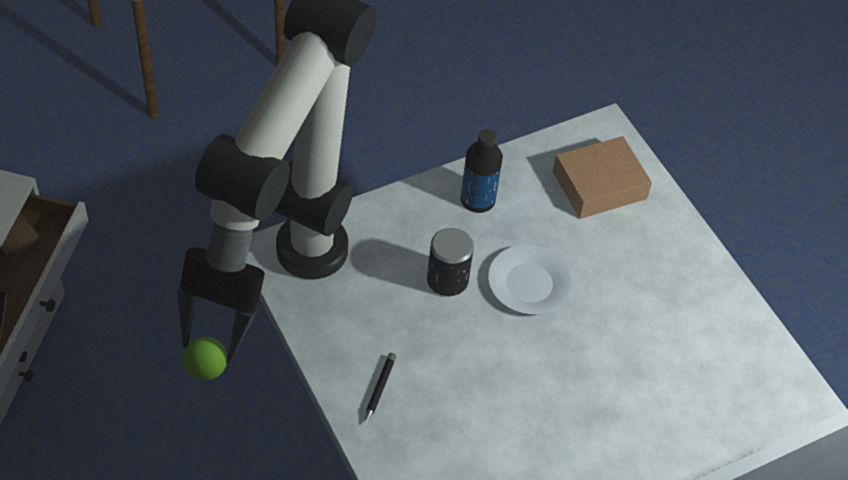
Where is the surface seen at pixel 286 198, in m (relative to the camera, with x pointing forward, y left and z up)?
(2.339, 0.228, 0.069)

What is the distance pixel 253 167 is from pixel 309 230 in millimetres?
356

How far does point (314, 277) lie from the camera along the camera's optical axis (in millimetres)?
2456

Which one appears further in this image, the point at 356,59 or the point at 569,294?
the point at 569,294

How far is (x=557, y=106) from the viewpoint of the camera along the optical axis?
3.846 metres

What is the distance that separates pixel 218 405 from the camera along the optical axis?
324.3cm

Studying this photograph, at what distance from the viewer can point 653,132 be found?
12.507 feet

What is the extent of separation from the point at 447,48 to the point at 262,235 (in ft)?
5.148

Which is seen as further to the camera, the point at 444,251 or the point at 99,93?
the point at 99,93

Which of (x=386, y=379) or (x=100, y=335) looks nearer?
(x=386, y=379)

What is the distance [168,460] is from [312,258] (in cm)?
92.3

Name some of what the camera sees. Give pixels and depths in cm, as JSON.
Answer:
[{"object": "plate", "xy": [530, 279], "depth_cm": 248.9}, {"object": "marker", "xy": [380, 385], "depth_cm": 233.2}]

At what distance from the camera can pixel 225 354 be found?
222.8cm

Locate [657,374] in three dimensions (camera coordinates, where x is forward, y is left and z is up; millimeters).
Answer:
(2394, -396, -228)

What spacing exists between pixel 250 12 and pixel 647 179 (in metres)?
1.752

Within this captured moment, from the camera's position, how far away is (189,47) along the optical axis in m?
3.892

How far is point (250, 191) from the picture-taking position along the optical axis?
2043 mm

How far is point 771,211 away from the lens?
367.6cm
